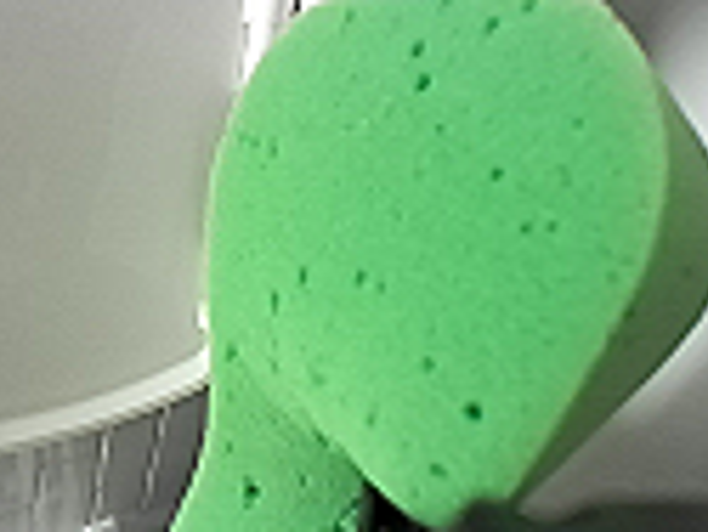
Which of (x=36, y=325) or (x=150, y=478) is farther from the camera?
(x=150, y=478)

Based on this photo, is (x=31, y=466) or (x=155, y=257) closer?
(x=155, y=257)

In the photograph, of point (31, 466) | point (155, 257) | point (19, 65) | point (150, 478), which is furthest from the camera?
point (150, 478)

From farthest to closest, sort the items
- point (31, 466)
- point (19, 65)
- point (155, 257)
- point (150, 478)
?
point (150, 478)
point (31, 466)
point (155, 257)
point (19, 65)

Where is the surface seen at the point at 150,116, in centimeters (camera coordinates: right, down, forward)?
(-11.2, -8.2, 26.6)

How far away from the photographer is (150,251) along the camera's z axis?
0.948 ft

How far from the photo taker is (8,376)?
27.1 cm

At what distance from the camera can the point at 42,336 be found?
0.902ft

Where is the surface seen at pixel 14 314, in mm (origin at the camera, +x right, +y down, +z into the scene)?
(-190, 27, 265)

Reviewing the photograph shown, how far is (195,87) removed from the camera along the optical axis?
270 mm

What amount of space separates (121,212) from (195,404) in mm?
578

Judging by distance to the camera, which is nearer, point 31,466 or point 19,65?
point 19,65

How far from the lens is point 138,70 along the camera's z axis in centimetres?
25.7

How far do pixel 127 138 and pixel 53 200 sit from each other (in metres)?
0.052

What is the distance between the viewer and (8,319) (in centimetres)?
26.4

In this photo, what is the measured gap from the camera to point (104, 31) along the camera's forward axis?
245mm

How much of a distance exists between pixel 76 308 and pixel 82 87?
0.405 feet

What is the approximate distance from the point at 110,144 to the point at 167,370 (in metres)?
0.145

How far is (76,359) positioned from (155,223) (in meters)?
0.095

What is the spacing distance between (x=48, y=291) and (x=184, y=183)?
0.098 metres

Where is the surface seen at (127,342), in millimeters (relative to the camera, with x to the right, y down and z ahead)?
(-141, 48, 299)

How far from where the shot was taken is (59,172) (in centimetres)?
25.5

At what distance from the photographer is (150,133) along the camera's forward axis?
0.880 ft
